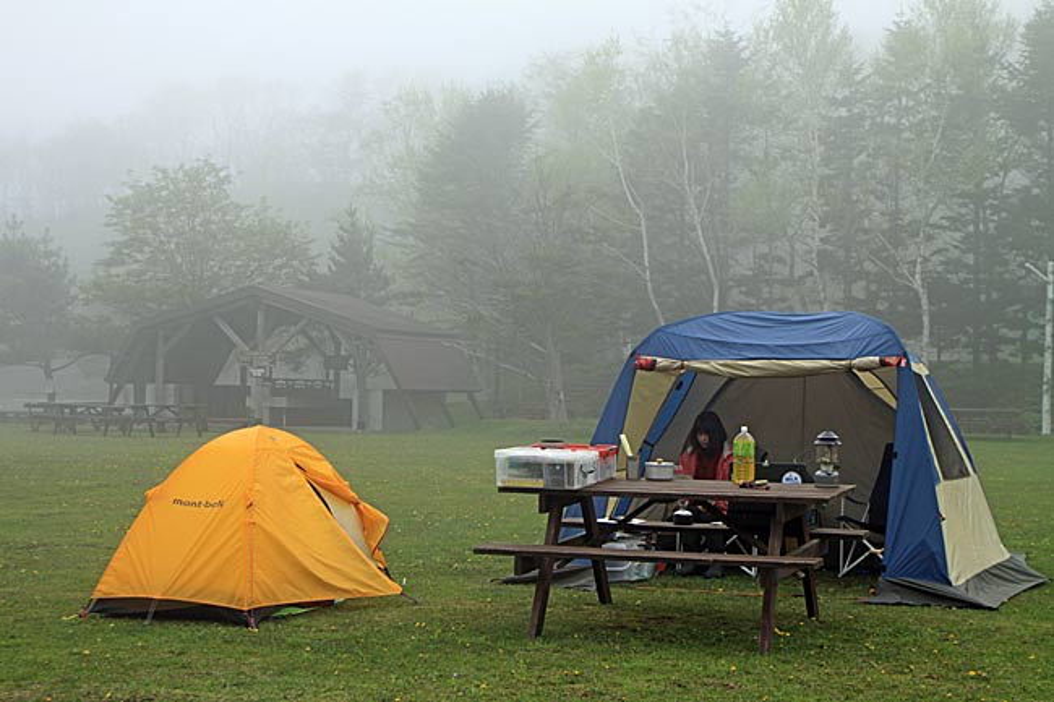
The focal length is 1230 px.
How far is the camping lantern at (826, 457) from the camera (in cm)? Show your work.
Opposite edges: (827, 430), (827, 485)
Real span ≈ 37.5 cm
Apparent span = 485 − 430 = 55 px
Depth = focal length × real span ÷ apparent span = 1230 × 37.5 ÷ 55 = 838.6 cm
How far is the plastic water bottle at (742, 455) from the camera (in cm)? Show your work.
Opposite edges: (744, 425), (741, 485)
Real span ≈ 36.9 cm
Apparent span = √((744 − 741)² + (485 − 425)²) = 60 px
Depth = focal length × real span ÷ apparent span = 1230 × 36.9 ÷ 60 = 756.5 cm
